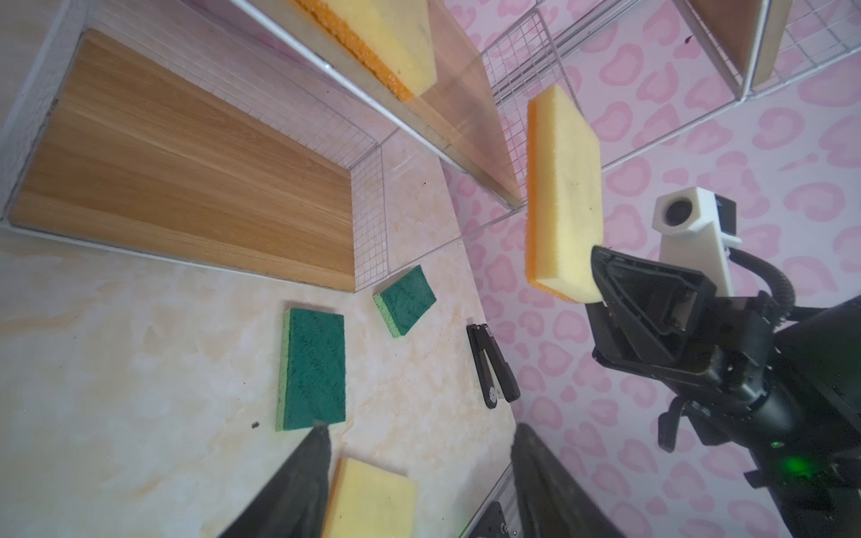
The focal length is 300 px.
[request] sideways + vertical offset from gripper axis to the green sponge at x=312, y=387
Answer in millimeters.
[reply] left by 110, then down by 160
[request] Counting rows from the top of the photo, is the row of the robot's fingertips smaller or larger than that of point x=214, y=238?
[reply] larger
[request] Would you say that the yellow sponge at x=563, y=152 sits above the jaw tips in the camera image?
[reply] yes
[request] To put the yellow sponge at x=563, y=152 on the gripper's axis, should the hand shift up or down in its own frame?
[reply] up
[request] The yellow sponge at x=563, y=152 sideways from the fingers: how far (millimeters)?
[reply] right by 88
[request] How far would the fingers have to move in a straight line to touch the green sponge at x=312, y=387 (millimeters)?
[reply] 260
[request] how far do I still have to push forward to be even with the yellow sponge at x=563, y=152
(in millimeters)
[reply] 126
